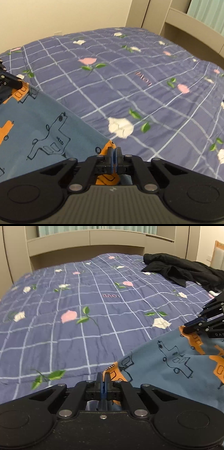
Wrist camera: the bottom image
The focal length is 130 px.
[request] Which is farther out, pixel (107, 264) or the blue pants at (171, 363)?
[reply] Pixel (107, 264)
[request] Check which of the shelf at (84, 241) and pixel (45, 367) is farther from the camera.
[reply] The shelf at (84, 241)
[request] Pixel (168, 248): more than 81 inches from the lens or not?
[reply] No
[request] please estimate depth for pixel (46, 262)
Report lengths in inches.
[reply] Approximately 47.5 inches
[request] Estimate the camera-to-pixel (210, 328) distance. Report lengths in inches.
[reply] Approximately 7.5 inches
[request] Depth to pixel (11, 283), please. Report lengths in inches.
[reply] Approximately 42.5 inches
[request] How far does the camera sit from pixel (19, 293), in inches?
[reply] Approximately 17.6 inches
